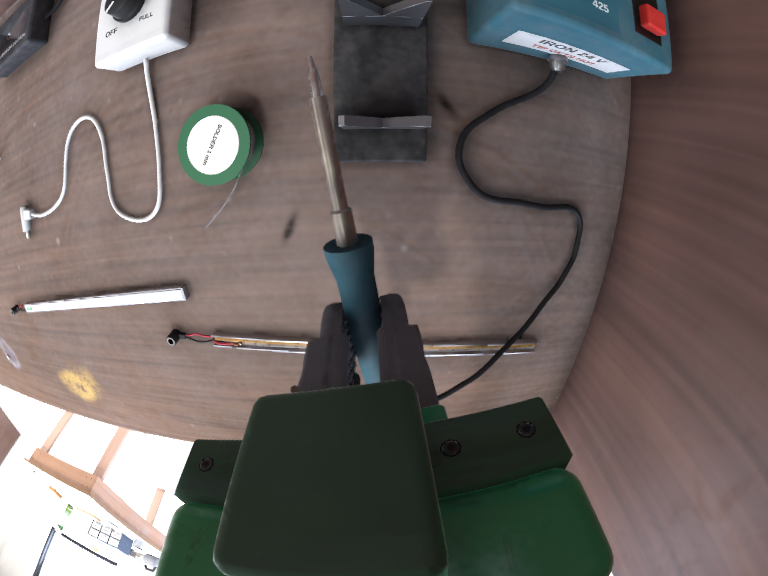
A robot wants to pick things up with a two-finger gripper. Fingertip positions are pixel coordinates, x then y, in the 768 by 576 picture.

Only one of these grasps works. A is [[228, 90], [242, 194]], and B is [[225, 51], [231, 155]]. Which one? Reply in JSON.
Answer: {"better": "A", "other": "finger_hits_object"}

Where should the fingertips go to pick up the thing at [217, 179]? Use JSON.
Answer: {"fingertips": [[227, 92], [227, 196]]}

